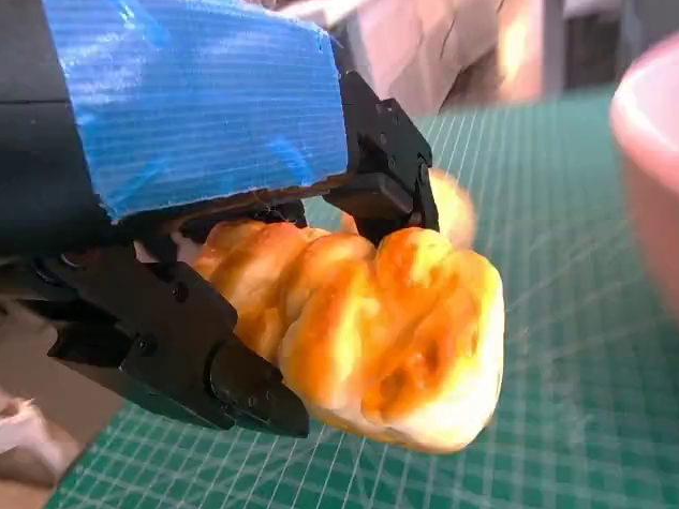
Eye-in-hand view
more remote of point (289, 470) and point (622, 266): Point (622, 266)
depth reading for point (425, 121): 16.7 inches
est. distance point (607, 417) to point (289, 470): 4.8 inches
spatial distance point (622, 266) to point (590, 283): 0.8 inches
